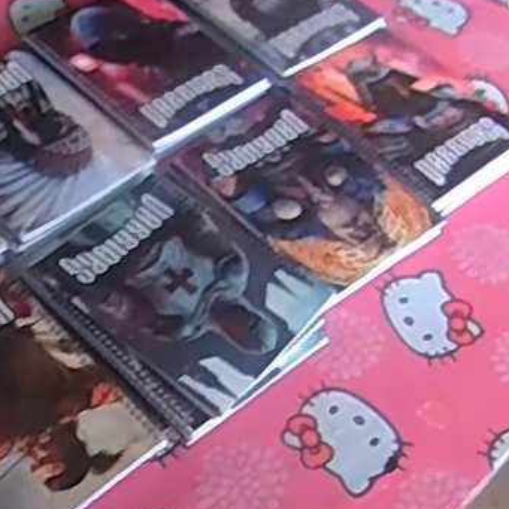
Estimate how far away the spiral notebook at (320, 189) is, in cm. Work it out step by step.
Opposite edges: (219, 122), (388, 259)
Real span ≈ 19.3 cm
Span in the image = √((388 - 219)² + (259 - 122)²) = 218 px
Focal length ≈ 870 px
Depth = focal length × real span / span in the image = 870 × 19.3 / 218 = 77.0 cm
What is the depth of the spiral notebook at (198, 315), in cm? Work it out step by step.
Opposite edges: (98, 210), (268, 366)
Real span ≈ 18.3 cm
Span in the image = √((268 - 98)² + (366 - 210)²) = 231 px
Depth = focal length × real span / span in the image = 870 × 18.3 / 231 = 68.9 cm
